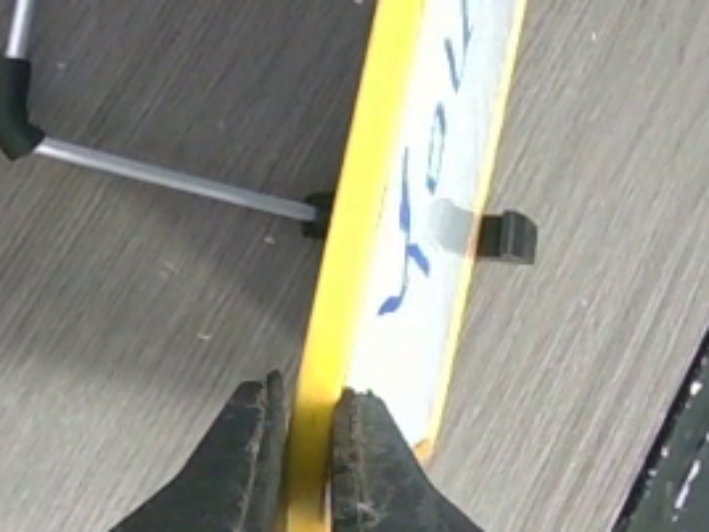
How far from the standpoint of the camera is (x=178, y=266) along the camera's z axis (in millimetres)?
324

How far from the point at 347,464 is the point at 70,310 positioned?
212 millimetres

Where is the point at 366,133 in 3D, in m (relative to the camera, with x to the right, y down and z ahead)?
(0.001, -0.016, 0.142)

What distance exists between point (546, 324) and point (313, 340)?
268 mm

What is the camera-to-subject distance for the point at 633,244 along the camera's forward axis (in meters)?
0.415

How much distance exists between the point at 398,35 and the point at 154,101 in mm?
188

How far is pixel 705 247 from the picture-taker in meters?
0.434

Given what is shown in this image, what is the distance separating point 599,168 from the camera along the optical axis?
405 millimetres

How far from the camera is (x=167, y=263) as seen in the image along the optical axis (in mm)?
322

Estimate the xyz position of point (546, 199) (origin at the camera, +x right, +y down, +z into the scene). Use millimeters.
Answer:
(65, -23, 394)

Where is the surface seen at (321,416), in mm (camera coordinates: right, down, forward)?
(-4, 17, 131)

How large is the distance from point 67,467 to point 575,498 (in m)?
0.185

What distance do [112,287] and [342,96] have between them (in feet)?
0.304

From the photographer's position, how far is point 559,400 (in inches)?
15.71

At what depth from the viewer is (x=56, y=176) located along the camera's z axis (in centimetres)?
30.5

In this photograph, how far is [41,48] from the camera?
302 millimetres

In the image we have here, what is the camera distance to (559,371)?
39.9 cm
